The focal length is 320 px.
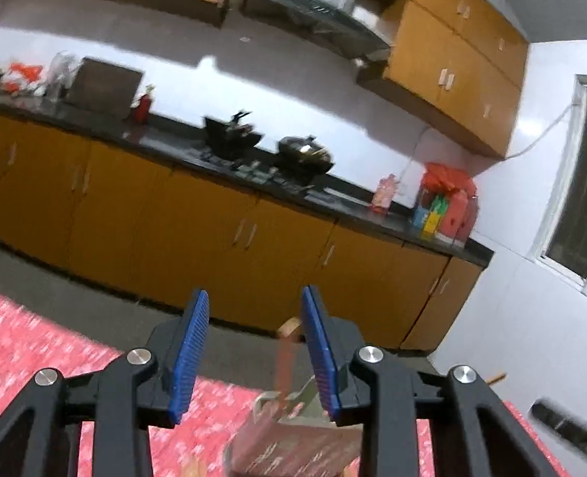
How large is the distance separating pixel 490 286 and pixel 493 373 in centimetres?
55.5

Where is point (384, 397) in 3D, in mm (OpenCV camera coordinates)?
(23, 40, 71)

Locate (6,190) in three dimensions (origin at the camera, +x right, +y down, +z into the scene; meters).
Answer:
(-1.322, -0.196, 1.023)

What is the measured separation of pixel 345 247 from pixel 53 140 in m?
1.42

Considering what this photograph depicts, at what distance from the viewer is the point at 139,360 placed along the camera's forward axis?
77mm

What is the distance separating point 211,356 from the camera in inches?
51.90

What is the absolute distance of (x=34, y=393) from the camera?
0.06m

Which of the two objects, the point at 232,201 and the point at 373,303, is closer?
the point at 232,201

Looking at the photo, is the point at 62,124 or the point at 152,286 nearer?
the point at 62,124

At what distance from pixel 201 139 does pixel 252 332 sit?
1101 millimetres

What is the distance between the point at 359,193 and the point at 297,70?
2.850ft

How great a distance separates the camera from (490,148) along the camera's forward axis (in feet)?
5.95

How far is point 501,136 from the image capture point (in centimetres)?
177.6

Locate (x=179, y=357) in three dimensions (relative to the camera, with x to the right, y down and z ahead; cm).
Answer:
(-3.2, 3.5, 8.3)

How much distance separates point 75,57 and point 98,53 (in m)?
0.14

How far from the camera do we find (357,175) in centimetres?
200.8

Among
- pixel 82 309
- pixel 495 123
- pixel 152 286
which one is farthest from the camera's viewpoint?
pixel 495 123

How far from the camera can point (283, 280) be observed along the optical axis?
150.8 centimetres

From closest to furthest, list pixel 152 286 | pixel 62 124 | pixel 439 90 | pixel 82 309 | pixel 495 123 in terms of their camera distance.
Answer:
1. pixel 62 124
2. pixel 82 309
3. pixel 152 286
4. pixel 439 90
5. pixel 495 123

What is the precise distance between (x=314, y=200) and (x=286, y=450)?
1.22 metres

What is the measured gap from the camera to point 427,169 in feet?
6.86

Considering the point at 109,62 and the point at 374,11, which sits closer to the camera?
the point at 109,62

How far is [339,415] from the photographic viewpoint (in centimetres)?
7.5
